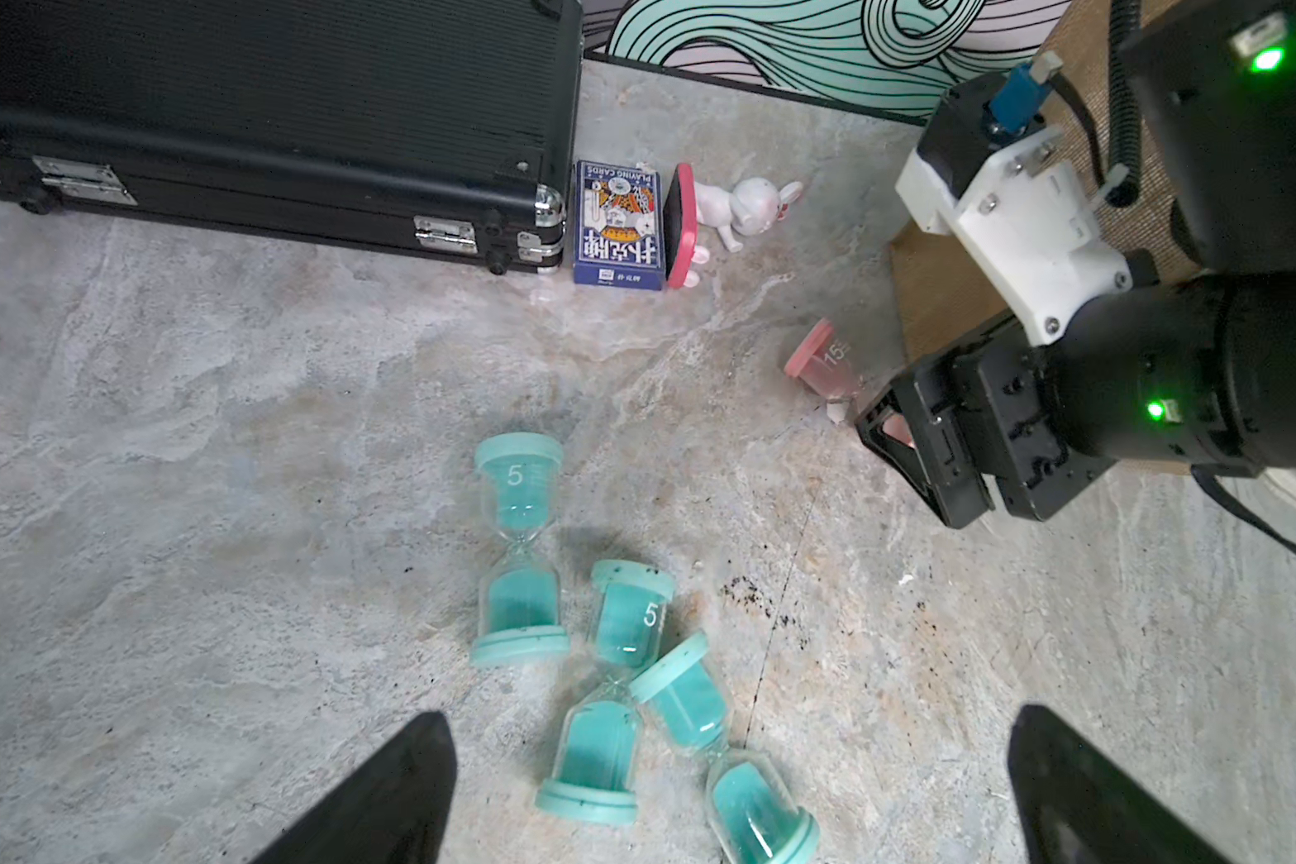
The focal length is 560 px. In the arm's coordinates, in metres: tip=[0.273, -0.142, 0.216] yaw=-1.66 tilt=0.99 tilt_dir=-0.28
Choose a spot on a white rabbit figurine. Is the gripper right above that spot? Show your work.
White rabbit figurine: at (744, 208)
Where the gripper would land: (619, 731)
Error right in the image ≈ 0.058 m
Error up in the image ≈ 0.305 m
Image right, in the arm's axes = (cos(yaw), sin(yaw)) = (cos(-1.66), sin(-1.66)) = (-0.089, -0.996)
Image up, in the arm's axes = (-sin(yaw), cos(yaw)) = (0.996, -0.089)
Move = error right × image right + error up × image up = 0.058 × (-0.089, -0.996) + 0.305 × (0.996, -0.089) = (0.299, -0.085) m
Goal = tip + move = (0.273, -0.142) + (0.299, -0.085) = (0.572, -0.227) m
Length of the move = √(0.299² + (-0.085)²) = 0.311 m
Lined up (within 0.02 m)? 0.311 ≥ 0.02, so no
